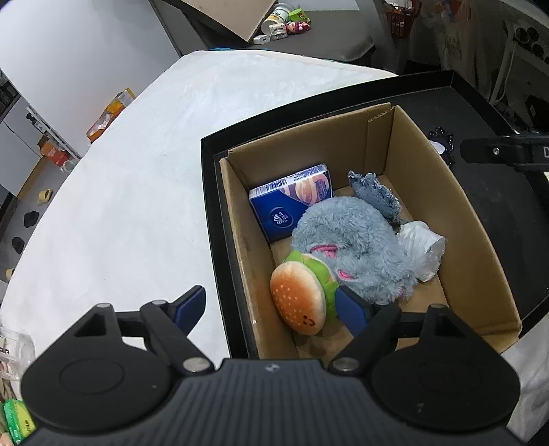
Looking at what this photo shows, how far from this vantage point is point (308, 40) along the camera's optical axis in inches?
20.69

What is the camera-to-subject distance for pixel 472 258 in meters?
0.14

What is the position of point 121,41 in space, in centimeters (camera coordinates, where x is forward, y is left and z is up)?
(98.3, 86.2, 109.2)

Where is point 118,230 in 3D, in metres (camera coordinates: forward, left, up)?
(0.342, 0.232, -0.001)

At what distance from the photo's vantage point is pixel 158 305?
94mm

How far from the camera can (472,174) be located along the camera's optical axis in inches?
9.14

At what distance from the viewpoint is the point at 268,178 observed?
225 mm

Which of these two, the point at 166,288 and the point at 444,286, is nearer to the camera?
the point at 444,286

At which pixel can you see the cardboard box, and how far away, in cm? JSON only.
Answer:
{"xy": [480, 247], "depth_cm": 12.3}

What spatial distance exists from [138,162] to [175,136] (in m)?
0.08

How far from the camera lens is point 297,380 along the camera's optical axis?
53mm

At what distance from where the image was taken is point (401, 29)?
41.0cm

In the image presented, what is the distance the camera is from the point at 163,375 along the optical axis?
0.171 ft

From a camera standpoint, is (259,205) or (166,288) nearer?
(259,205)

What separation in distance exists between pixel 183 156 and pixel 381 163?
283 millimetres

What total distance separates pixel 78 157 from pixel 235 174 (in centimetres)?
165.2

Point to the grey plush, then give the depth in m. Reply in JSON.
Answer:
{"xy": [350, 247], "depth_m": 0.177}

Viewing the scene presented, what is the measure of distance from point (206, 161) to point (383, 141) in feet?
0.68

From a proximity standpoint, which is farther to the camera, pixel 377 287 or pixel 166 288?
pixel 166 288
